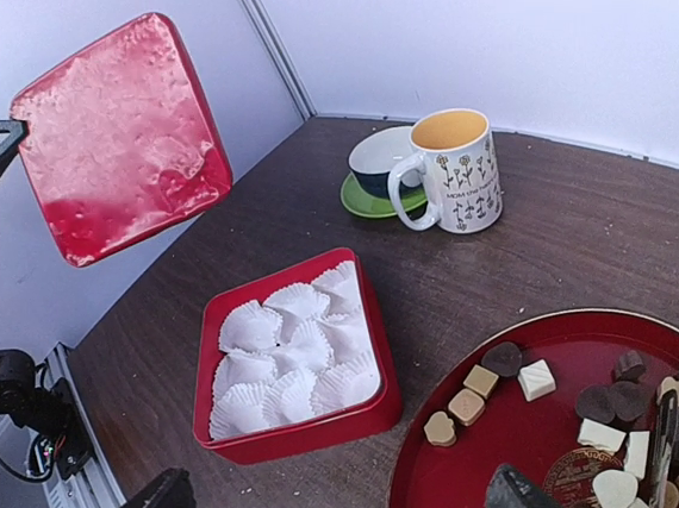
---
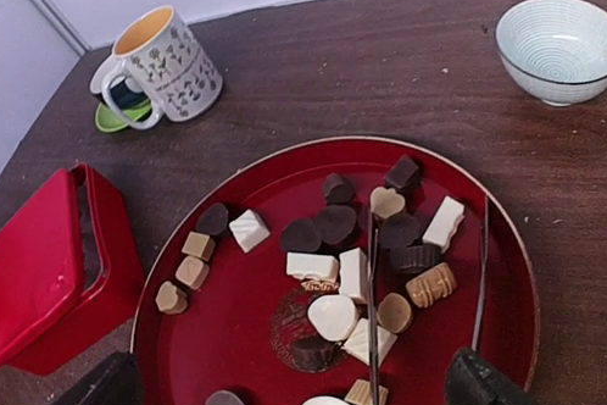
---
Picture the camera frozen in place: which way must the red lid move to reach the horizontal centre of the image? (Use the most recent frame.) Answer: Right
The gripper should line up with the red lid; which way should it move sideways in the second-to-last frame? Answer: Left
